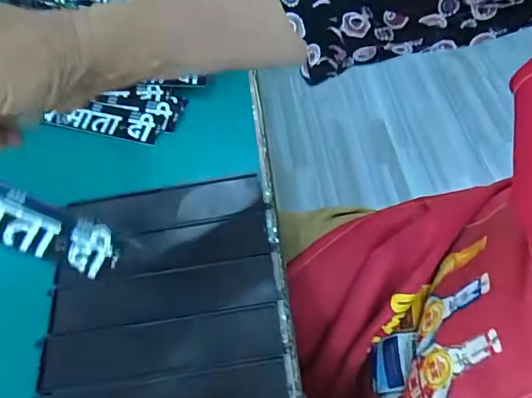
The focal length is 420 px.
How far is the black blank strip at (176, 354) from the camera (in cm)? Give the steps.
Opposite edges: (41, 368), (280, 329)
True span ≈ 17.3 cm
Span in pixels = sqrt((280 - 41)^2 + (368 - 329)^2) = 242 px
Distance = focal length * true span / span in pixels = 420 * 17.3 / 242 = 30.0 cm
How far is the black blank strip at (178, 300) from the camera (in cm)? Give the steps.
Opposite edges: (53, 308), (274, 278)
True span ≈ 17.1 cm
Span in pixels = sqrt((274 - 53)^2 + (308 - 278)^2) = 223 px
Distance = focal length * true span / span in pixels = 420 * 17.1 / 223 = 32.2 cm
